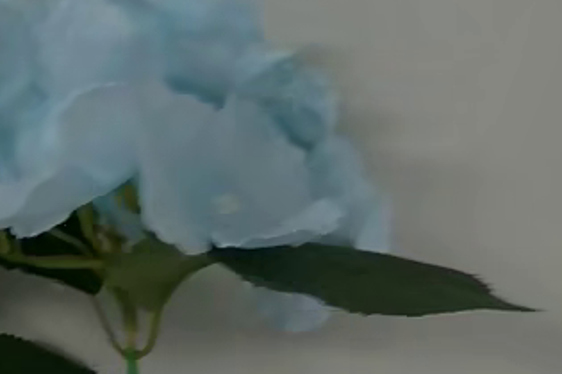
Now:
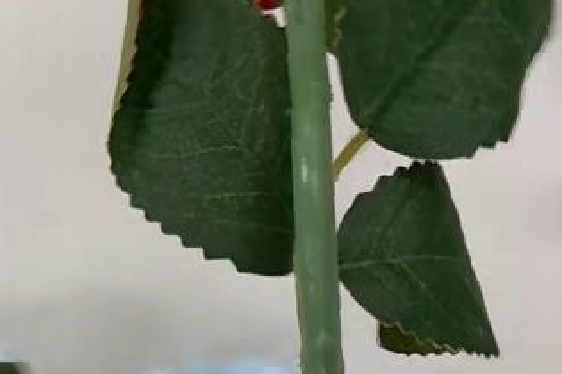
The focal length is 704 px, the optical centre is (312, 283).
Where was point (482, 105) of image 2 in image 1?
out of view
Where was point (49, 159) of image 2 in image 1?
out of view
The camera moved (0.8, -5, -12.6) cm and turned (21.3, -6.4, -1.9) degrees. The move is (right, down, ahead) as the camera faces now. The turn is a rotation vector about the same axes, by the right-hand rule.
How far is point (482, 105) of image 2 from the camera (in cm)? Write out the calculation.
In image 1: out of view, so can't triangulate
Depth ≈ 9.3 cm
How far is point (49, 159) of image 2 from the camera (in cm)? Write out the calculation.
In image 1: out of view, so can't triangulate
Depth ≈ 48.7 cm
